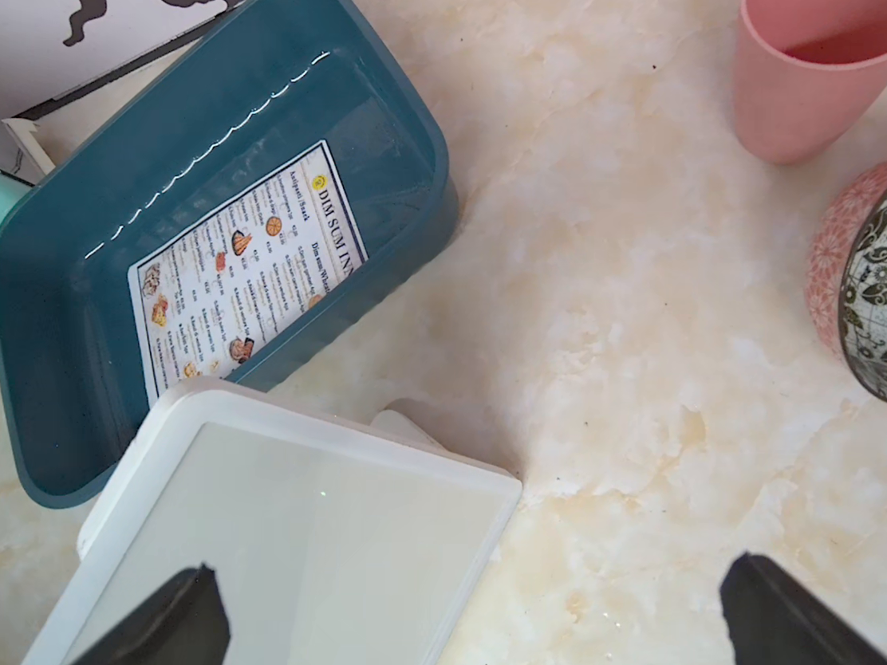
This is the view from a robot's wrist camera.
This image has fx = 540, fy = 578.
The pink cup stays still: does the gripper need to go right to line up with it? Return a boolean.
True
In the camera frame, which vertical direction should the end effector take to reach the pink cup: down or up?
Up
